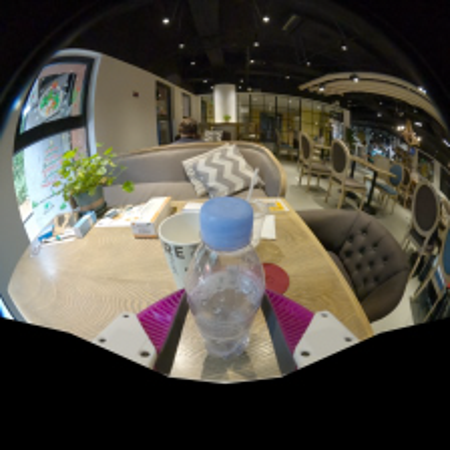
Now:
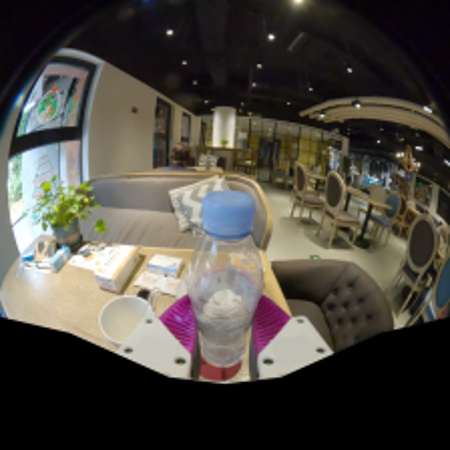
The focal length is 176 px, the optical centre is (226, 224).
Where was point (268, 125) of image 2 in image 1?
[268, 99]
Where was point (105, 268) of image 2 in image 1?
[141, 216]
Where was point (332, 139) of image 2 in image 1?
[333, 111]
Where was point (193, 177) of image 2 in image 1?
[205, 147]
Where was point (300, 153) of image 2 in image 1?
[302, 125]
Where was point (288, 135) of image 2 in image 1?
[289, 109]
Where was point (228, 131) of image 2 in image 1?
[229, 107]
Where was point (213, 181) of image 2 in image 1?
[225, 149]
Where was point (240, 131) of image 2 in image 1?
[241, 107]
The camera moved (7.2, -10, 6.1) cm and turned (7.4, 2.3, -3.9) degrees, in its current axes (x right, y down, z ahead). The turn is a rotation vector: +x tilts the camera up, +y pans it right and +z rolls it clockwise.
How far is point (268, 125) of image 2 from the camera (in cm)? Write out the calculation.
Same point in image 1: (268, 99)
Lens distortion: too large to triangulate
Estimated depth ~ 533.2 cm
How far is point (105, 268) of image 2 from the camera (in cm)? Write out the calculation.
Same point in image 1: (141, 216)
Lens distortion: too large to triangulate
Estimated depth ~ 37.5 cm
